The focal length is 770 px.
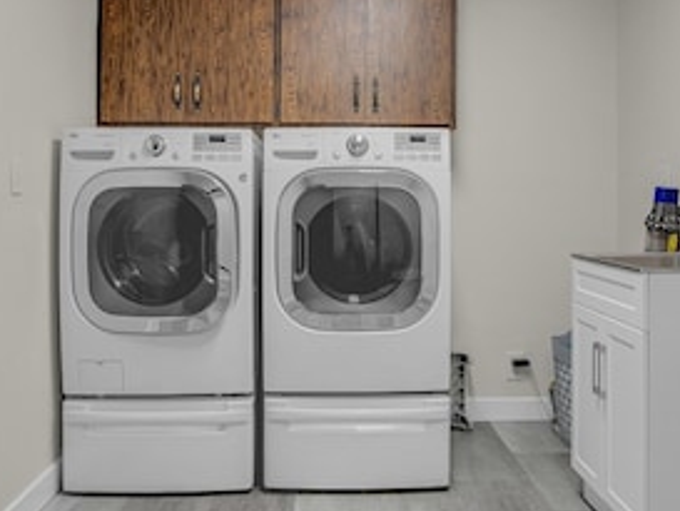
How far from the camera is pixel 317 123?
328cm

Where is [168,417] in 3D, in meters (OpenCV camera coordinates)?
(-0.60, 0.57, 2.78)

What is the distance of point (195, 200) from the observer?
9.04 feet

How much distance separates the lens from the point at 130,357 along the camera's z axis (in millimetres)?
2766

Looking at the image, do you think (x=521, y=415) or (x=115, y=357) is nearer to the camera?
(x=115, y=357)

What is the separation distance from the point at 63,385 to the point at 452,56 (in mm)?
2044

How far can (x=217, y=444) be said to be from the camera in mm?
2792

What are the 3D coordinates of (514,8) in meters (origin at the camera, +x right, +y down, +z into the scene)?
(0.83, -1.18, 3.57)

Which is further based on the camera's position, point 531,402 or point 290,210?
point 531,402

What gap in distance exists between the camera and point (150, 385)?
2781 mm

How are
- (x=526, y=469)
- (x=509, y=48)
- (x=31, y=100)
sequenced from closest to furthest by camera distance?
1. (x=31, y=100)
2. (x=526, y=469)
3. (x=509, y=48)

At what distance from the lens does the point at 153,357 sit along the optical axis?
2772 mm

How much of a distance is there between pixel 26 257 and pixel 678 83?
2.50 metres

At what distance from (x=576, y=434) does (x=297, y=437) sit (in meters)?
0.97

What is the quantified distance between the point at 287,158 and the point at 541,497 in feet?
4.92

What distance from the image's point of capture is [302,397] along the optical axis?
282 cm

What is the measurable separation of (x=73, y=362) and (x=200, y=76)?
50.2 inches

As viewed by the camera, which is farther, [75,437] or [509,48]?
[509,48]

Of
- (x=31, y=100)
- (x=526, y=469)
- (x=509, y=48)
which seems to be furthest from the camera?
(x=509, y=48)

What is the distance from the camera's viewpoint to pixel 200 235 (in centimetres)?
277

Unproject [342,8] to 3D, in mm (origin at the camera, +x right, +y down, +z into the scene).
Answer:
(12, -1066, 3254)

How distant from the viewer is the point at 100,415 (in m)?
2.78

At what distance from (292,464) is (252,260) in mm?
746
